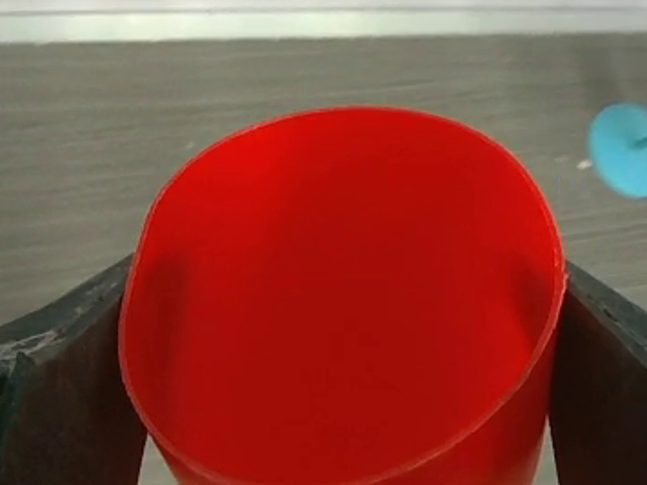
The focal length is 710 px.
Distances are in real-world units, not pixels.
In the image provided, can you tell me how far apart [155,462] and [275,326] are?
27.3 cm

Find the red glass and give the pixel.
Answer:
[342, 333]

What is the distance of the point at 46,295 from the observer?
400 millimetres

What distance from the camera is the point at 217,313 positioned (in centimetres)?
15.1

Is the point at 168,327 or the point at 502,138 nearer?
the point at 168,327

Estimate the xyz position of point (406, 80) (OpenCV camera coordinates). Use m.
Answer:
(0.058, -0.112, 0.485)

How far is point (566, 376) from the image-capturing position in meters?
0.122

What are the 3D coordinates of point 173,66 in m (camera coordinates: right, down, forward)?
(-0.094, -0.111, 0.444)

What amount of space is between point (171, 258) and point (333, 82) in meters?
0.350

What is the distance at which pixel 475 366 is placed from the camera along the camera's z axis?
15.6cm

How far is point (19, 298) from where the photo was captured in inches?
15.58

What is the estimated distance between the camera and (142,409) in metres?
0.114

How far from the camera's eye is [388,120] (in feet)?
0.472

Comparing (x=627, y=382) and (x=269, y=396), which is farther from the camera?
(x=269, y=396)

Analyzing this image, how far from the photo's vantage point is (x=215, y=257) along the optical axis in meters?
0.149

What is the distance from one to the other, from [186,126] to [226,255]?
11.97 inches

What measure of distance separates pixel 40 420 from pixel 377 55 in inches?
16.81

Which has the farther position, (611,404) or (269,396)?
(269,396)
